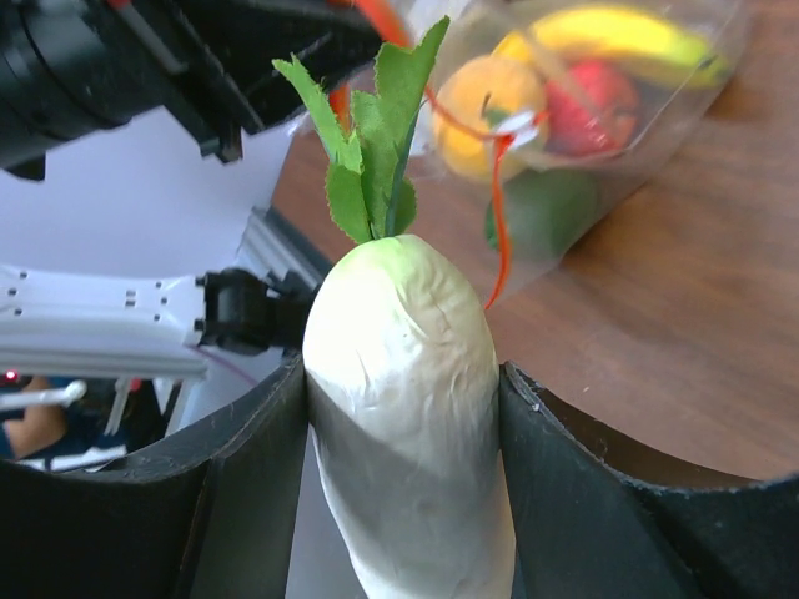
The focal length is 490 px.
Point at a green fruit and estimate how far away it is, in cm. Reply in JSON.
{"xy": [551, 205], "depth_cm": 32.0}
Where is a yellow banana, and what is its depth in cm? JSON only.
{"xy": [656, 50], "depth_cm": 28.3}
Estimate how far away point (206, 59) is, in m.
0.20
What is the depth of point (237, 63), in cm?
21.1
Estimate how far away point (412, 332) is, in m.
0.12
